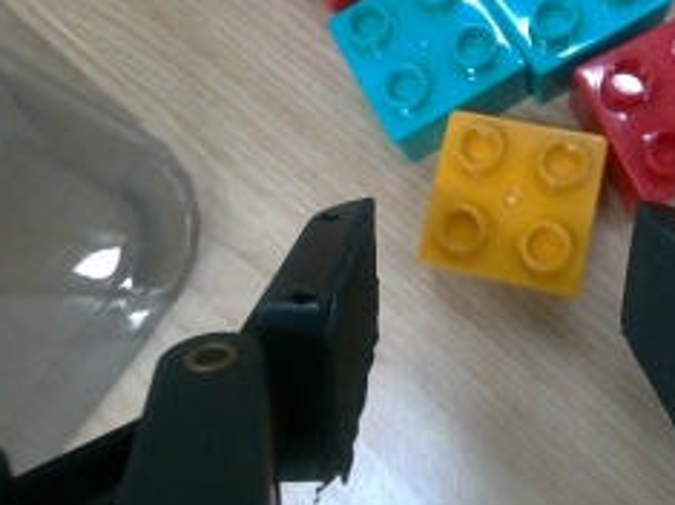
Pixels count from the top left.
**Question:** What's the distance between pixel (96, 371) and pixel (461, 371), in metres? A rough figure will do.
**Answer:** Close to 0.09 metres.

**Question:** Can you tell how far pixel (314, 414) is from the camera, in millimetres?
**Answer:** Around 77 millimetres.

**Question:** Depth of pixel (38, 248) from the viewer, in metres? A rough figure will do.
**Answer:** About 0.17 metres from the camera.

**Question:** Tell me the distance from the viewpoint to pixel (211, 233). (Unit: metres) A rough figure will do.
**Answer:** That's 0.16 metres.

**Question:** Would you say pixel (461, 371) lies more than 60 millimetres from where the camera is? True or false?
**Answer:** True

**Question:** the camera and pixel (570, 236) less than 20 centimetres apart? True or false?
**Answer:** True

